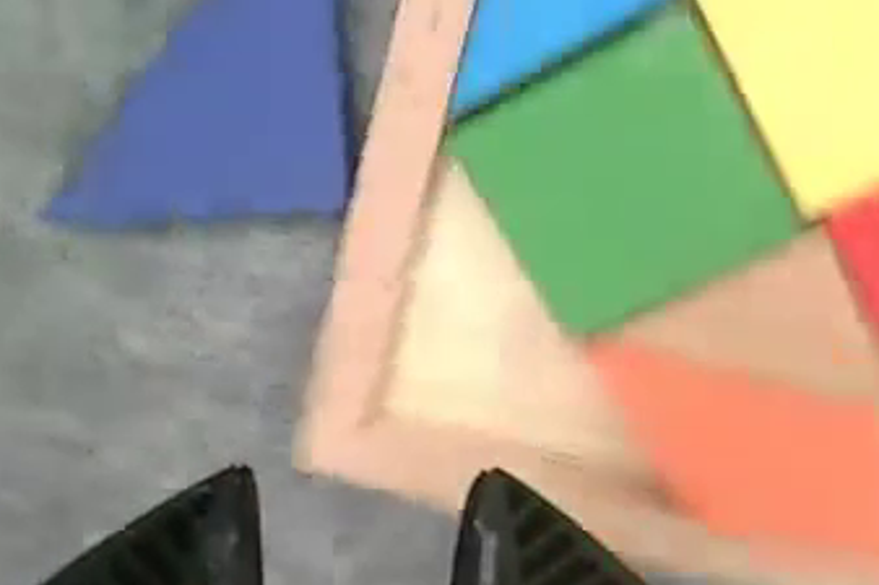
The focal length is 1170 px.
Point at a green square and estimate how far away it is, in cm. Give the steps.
Position in the image: (630, 185)
Edge pixels: (512, 243), (744, 114)
Apparent span = √((744 - 512)² + (243 - 114)²) = 265 px
Physical span ≈ 3.5 cm
Distance from the camera = focal length · physical span / apparent span = 1170 · 3.5 / 265 = 15.5 cm
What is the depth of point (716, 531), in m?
0.185
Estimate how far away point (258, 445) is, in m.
0.200
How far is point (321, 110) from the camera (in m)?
0.168
